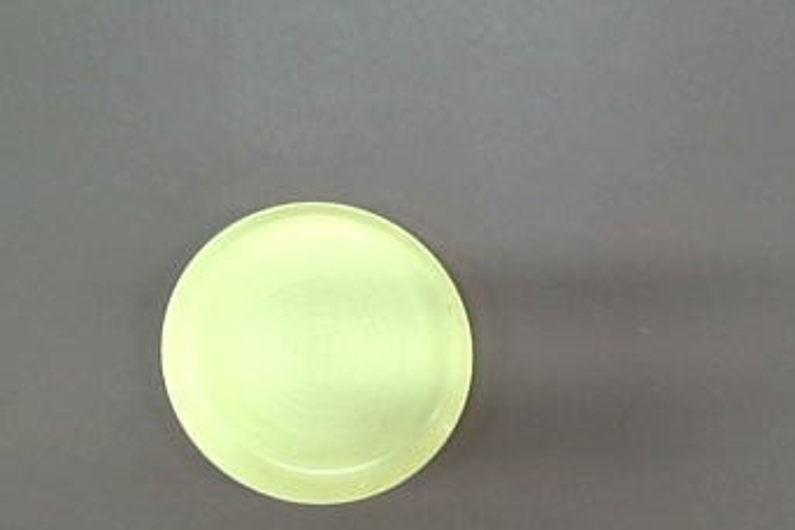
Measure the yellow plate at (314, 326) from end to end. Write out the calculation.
Real span ≈ 18.6 cm
Endpoints: (161, 353), (470, 353)
Apparent span = 470 - 161 = 309 px
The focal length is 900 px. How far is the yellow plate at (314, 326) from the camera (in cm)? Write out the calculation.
Distance = focal length * real span / apparent span = 900 * 18.6 / 309 = 54.2 cm
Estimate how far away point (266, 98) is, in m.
0.528
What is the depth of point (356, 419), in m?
0.558
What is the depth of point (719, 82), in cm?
52.6
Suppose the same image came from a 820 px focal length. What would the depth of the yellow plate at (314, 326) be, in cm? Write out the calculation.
Distance = focal length * real span / apparent span = 820 * 18.6 / 309 = 49.4 cm
